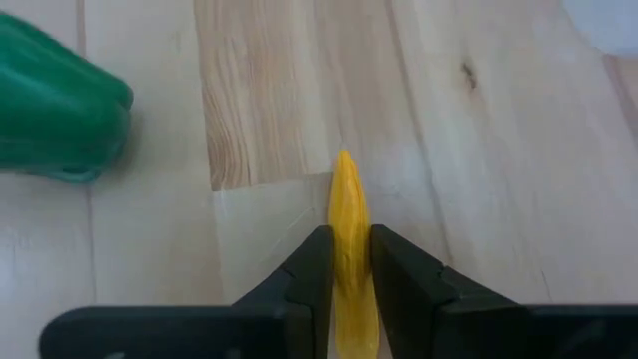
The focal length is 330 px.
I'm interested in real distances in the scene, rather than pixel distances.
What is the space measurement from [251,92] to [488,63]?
0.092 metres

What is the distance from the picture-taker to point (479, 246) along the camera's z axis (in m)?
0.113

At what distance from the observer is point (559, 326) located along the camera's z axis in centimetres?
3.5

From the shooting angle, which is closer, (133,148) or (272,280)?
(272,280)

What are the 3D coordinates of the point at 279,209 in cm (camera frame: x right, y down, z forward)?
(-1.4, 1.1, 11.5)

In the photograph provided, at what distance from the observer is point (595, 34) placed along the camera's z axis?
0.413 feet

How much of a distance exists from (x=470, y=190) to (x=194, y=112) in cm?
10.6

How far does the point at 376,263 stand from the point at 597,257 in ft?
0.271

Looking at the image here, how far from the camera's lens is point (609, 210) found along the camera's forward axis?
4.51 inches

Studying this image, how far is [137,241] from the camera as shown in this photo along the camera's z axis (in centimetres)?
11.4

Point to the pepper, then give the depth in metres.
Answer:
(54,118), 0.088 metres

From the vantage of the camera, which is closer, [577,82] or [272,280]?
[272,280]

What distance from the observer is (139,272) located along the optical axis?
0.112 m

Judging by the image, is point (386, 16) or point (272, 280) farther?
point (386, 16)

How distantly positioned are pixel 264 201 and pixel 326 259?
4.4 cm

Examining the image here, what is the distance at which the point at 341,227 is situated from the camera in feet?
0.342

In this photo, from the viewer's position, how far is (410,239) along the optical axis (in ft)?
0.372

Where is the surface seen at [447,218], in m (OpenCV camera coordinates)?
(0.046, 0.014, 0.114)
